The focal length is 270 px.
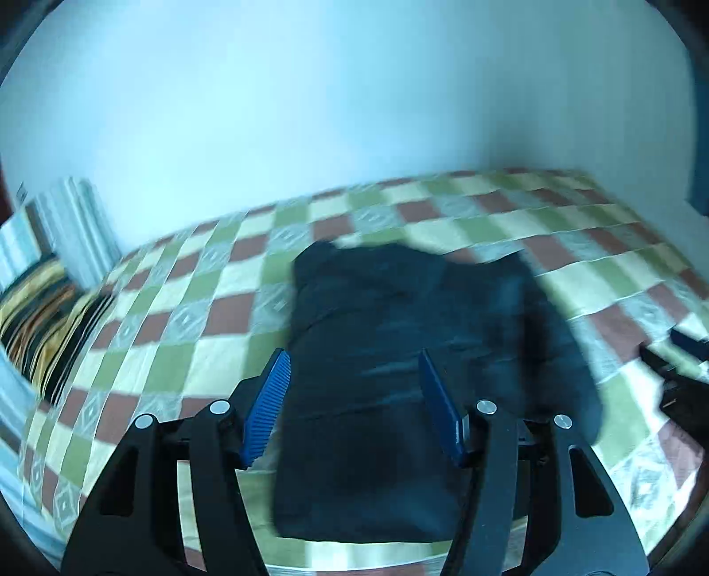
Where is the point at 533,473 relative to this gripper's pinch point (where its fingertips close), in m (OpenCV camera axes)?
(0.052, 0.019, -0.077)

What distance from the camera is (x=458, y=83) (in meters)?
0.567

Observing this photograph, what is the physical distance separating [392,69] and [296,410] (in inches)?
30.07

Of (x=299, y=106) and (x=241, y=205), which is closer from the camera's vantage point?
(x=299, y=106)

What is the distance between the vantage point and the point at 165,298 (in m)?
0.457

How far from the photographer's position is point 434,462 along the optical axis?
15.4 cm

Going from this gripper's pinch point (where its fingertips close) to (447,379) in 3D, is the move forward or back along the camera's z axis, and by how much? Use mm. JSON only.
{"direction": "back", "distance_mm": 45}

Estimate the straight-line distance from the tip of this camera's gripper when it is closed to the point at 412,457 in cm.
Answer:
9.2

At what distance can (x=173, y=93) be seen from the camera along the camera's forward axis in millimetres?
476

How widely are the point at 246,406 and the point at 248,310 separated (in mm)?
352

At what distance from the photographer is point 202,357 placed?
1.112ft

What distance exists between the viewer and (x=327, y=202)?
64.1cm

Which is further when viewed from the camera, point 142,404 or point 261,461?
point 142,404

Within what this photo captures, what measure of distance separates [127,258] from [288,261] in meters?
0.675

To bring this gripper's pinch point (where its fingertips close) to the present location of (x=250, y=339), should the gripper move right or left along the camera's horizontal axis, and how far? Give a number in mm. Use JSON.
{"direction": "left", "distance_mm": 147}

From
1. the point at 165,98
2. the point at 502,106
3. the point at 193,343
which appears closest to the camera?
the point at 193,343

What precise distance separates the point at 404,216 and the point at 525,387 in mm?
417

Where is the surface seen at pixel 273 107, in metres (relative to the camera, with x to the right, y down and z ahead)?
(-0.210, -0.462, 0.568)

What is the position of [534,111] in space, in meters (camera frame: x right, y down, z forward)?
(0.582, -0.577, 0.609)

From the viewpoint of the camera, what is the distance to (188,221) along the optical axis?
701 millimetres

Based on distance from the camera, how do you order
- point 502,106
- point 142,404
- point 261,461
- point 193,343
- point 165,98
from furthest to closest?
point 502,106 → point 165,98 → point 193,343 → point 142,404 → point 261,461

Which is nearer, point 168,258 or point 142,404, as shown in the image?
point 142,404

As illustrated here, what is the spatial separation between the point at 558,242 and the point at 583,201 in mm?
300

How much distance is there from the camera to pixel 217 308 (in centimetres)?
41.2

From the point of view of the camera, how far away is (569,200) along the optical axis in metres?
0.527

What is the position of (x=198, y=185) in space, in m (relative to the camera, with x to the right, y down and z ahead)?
(-0.448, -0.293, 0.648)

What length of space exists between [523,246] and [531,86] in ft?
2.123
